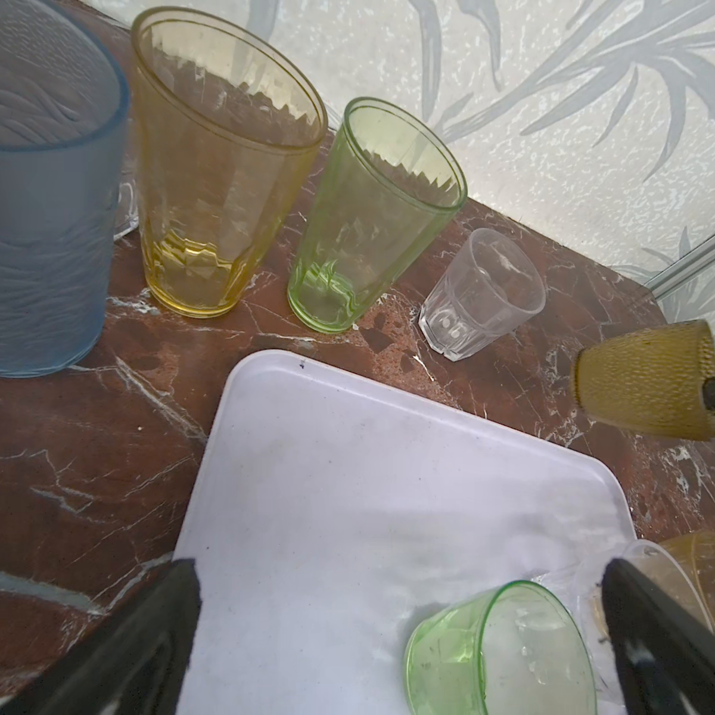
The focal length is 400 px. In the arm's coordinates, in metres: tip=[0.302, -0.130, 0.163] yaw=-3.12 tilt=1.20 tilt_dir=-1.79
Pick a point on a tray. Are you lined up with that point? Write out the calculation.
Tray: at (372, 504)
Spot straight below the gripper: (243, 636)
Error right in the picture ≈ 0.067 m
Error up in the picture ≈ 0.071 m
Picture right, in the arm's axes = (cos(yaw), sin(yaw)) = (cos(-3.12), sin(-3.12)) = (-1.000, -0.022)
Picture up, in the arm's axes = (-sin(yaw), cos(yaw)) = (0.022, -1.000)
Move = error right * picture right + error up * picture up = 0.067 * (-1.000, -0.022) + 0.071 * (0.022, -1.000) = (-0.065, -0.072) m
Target = tip + move = (0.302, -0.130) + (-0.065, -0.072) = (0.237, -0.202) m
Length of the move = sqrt((-0.065)^2 + (-0.072)^2) = 0.097 m
Lined up (within 0.02 m)? 0.097 >= 0.02, so no
